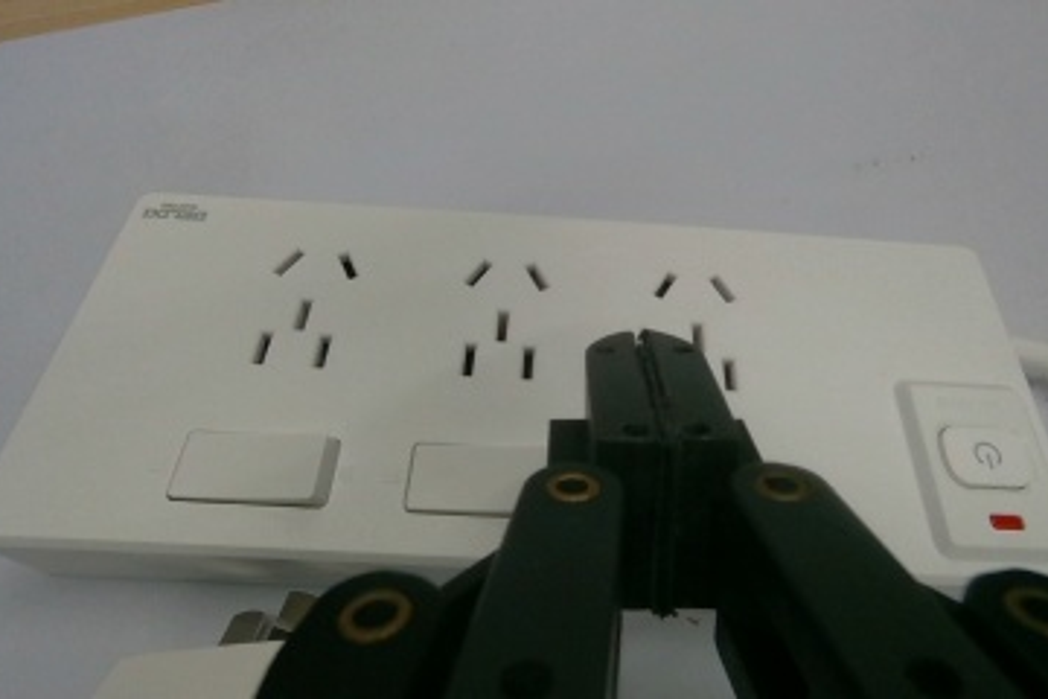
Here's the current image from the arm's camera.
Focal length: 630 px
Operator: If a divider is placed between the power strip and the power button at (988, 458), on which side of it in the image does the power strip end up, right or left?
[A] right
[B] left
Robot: [B] left
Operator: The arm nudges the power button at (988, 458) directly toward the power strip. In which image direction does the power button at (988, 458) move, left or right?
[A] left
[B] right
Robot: [A] left
